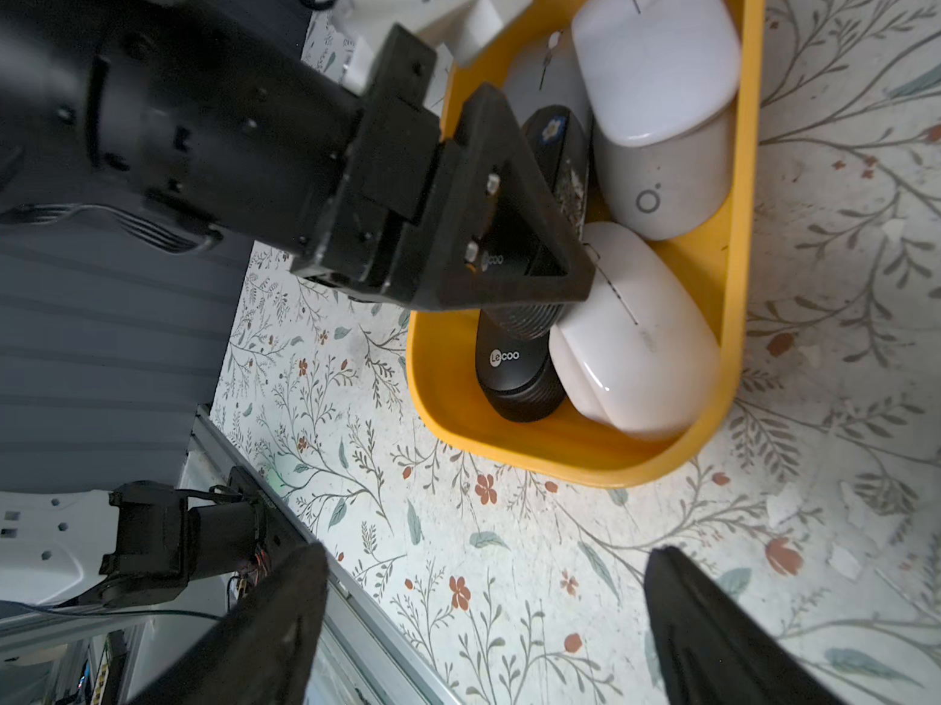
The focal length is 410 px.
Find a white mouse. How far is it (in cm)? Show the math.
Location: (634, 351)
Edges: (611, 425), (663, 263)
Apparent size = √((663 − 611)² + (425 − 263)²) = 170 px
Actual size ≈ 7.2 cm
Depth = focal length × actual size / apparent size = 410 × 7.2 / 170 = 17.4 cm
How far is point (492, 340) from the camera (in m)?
0.23
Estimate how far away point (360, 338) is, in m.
0.39
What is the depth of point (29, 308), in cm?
48.5
